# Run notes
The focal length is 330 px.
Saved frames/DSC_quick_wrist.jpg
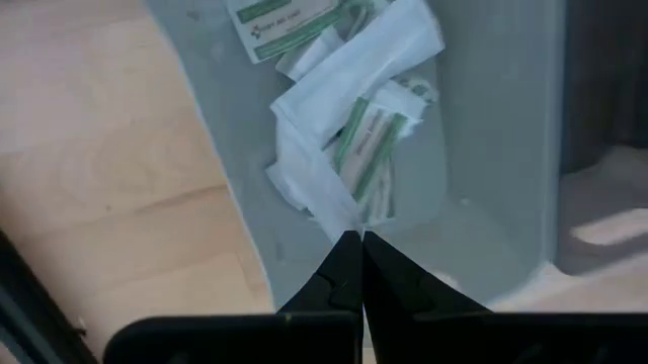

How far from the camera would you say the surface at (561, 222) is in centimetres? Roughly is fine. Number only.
20
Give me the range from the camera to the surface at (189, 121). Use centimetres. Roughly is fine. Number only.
18
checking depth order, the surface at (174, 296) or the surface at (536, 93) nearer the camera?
surface at (536, 93)
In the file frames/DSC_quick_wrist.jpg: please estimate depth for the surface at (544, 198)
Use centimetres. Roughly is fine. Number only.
15
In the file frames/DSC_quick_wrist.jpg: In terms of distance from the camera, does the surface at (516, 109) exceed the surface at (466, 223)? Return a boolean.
false
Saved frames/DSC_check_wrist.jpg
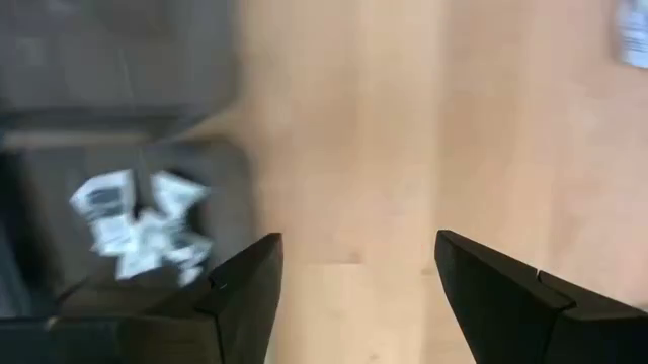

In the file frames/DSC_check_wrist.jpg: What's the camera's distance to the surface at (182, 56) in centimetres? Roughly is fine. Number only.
20
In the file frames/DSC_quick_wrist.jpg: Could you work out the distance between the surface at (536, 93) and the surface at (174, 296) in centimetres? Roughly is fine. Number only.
24
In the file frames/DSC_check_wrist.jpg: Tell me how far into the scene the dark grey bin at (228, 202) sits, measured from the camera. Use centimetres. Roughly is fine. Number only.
22
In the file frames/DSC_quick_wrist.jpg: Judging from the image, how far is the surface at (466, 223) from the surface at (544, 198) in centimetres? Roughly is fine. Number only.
6
